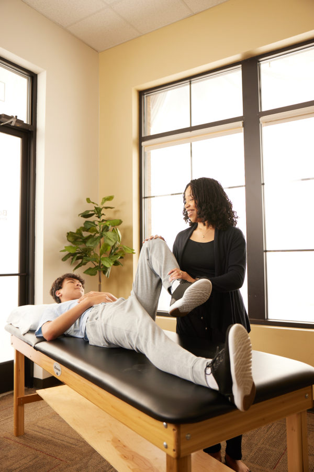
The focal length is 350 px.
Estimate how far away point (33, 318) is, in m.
2.152
